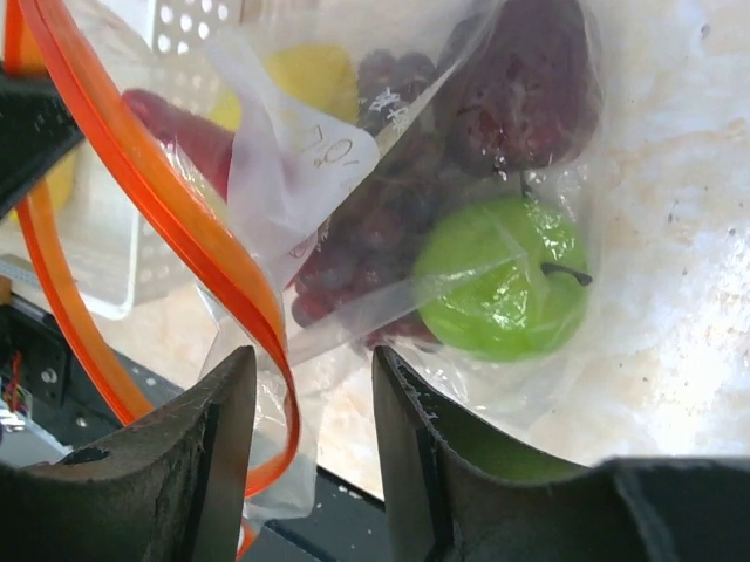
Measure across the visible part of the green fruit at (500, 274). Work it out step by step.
True span ≈ 8.3 cm
Edges: (494, 199), (508, 361)
Span in pixels = √((508 − 494)² + (361 − 199)²) = 163 px
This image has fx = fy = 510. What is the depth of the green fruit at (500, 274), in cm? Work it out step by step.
Depth = focal length × true span ÷ span in pixels = 510 × 8.3 ÷ 163 = 26.0 cm
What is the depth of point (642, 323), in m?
0.252
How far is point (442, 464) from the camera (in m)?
0.071
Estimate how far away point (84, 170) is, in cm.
41.7
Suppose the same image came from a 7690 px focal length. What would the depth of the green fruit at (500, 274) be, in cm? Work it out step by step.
Depth = focal length × true span ÷ span in pixels = 7690 × 8.3 ÷ 163 = 391.6 cm
